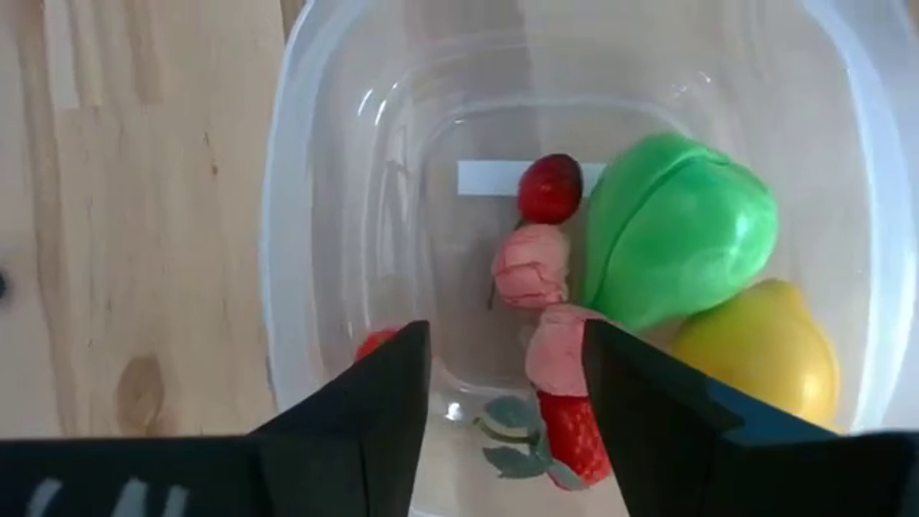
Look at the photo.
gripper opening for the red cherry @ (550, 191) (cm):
1.9
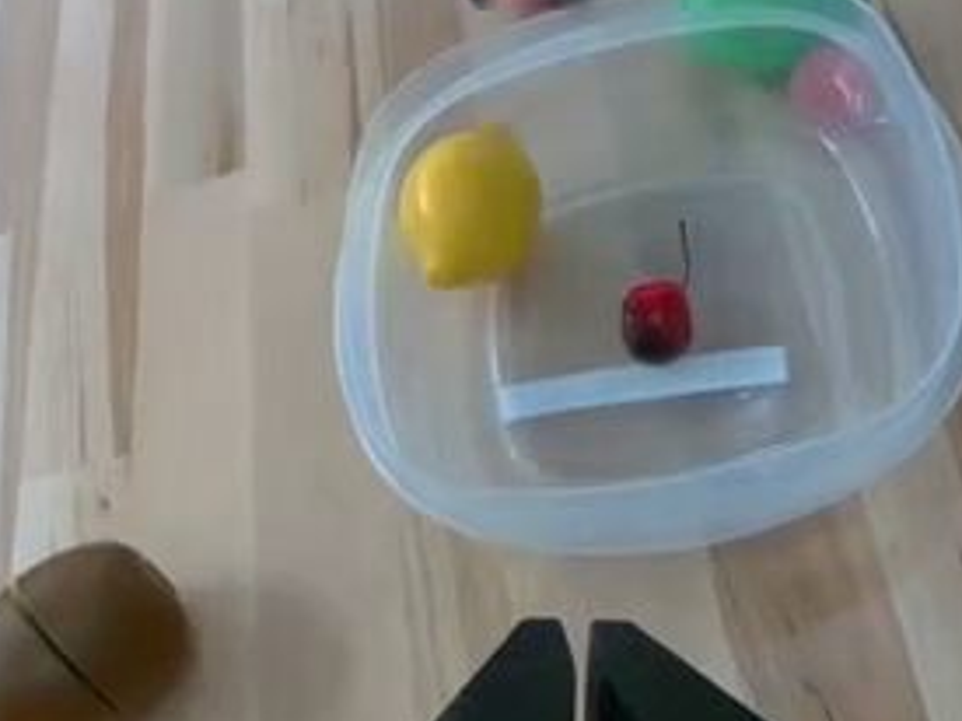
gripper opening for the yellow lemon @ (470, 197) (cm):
4.3
